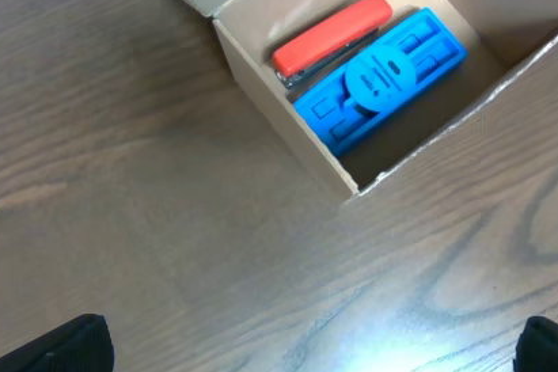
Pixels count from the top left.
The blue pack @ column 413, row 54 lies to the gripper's right.
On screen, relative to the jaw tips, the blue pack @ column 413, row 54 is higher.
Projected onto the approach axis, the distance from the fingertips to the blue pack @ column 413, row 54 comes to 0.281 m.
